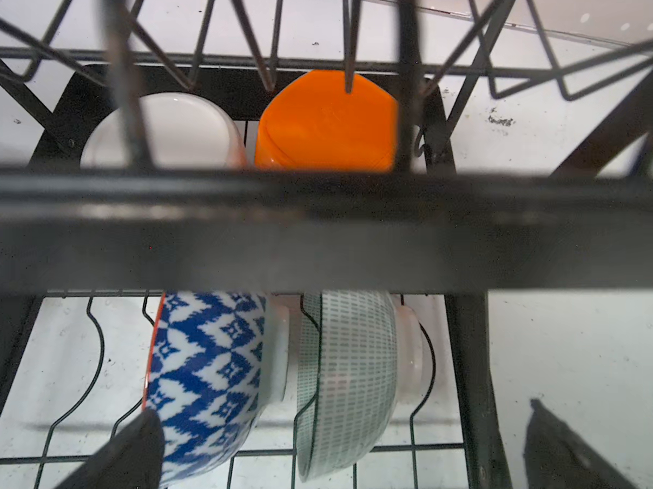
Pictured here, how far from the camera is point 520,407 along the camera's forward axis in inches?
10.00

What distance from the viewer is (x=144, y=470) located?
0.298ft

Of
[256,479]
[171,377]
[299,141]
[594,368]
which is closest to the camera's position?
[171,377]

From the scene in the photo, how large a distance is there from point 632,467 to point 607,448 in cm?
1.7

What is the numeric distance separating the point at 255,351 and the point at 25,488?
185mm

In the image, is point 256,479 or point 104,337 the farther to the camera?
point 104,337

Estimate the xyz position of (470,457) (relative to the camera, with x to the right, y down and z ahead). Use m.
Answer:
(0.090, 0.122, 0.230)

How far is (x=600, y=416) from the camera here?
0.251 m

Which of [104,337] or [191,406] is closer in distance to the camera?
[191,406]

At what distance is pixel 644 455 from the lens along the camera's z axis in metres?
0.242

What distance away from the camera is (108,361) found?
266 mm

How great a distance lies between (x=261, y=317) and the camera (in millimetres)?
177

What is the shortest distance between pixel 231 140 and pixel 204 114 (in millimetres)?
29

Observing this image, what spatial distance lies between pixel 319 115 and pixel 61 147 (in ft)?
0.613

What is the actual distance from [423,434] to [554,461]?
179mm

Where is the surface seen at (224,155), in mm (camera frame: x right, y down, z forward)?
(-66, -56, 241)

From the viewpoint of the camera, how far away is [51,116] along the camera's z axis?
0.818 ft

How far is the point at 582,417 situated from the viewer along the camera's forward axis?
25.1 cm

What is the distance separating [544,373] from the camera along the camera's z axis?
10.32 inches

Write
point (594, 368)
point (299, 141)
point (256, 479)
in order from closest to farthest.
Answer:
1. point (299, 141)
2. point (256, 479)
3. point (594, 368)

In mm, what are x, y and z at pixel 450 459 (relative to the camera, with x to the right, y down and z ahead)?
(80, 128, 240)

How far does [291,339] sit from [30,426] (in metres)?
0.189

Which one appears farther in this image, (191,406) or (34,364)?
(34,364)
